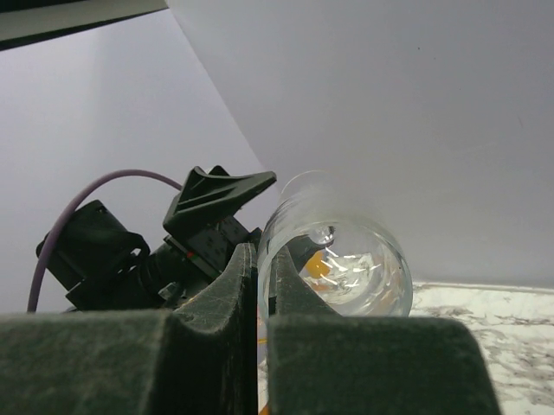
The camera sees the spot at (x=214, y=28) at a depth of 85 centimetres.
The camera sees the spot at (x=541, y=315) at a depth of 58 centimetres.
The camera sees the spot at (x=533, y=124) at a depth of 50 centimetres.
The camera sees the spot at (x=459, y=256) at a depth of 73 centimetres.
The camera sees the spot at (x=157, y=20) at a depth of 91 centimetres.
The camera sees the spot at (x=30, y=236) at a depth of 68 centimetres.
